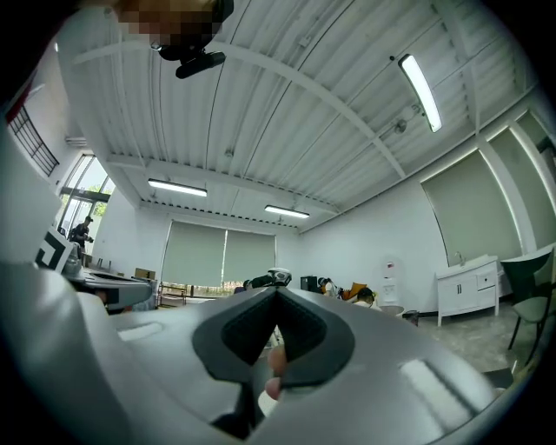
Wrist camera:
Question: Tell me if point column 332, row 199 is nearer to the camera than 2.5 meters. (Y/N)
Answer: N

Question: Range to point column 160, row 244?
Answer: 2.88 meters

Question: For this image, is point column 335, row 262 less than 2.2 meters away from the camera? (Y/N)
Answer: N

